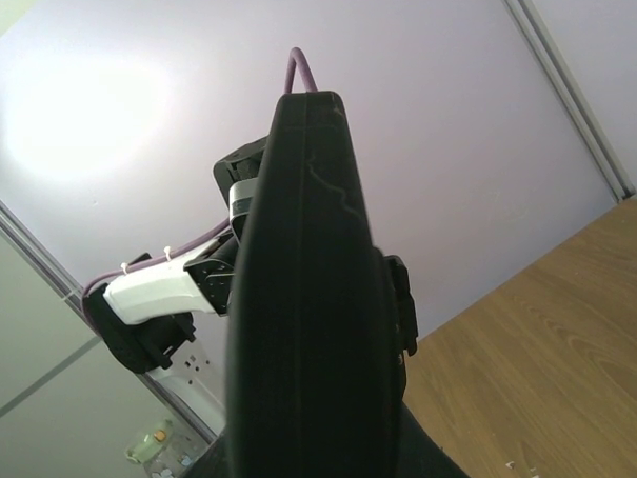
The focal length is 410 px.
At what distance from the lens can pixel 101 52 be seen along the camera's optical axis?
2.461 feet

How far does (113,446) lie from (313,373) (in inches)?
44.88

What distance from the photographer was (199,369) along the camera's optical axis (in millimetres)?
544

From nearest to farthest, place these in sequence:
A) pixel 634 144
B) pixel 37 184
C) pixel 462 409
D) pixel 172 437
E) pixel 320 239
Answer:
1. pixel 320 239
2. pixel 462 409
3. pixel 634 144
4. pixel 37 184
5. pixel 172 437

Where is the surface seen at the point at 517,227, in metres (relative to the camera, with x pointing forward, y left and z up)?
(0.845, -0.411, 0.023)

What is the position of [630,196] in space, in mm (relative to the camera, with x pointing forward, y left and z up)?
(805, -618, 85)

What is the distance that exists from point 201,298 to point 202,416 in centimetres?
26.5

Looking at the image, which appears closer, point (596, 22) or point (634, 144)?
point (596, 22)

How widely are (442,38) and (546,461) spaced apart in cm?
69.5

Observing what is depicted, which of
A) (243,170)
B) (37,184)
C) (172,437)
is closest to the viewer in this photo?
(243,170)

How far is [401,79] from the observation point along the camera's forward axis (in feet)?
2.549

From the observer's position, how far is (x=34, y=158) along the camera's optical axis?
788 millimetres

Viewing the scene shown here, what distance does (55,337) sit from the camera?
2.960ft

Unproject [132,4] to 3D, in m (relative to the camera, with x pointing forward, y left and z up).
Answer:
(0.734, 0.335, 0.422)

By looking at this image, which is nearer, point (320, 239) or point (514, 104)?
point (320, 239)

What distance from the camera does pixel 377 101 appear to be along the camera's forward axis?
784 millimetres

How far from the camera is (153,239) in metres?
0.832

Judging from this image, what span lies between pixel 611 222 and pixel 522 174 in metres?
0.178

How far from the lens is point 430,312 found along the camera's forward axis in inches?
34.66

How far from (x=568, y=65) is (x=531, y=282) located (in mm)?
409

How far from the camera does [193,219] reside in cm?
82.5

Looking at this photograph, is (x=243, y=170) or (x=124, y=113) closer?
(x=243, y=170)

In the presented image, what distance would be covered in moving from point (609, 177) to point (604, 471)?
60.5 cm
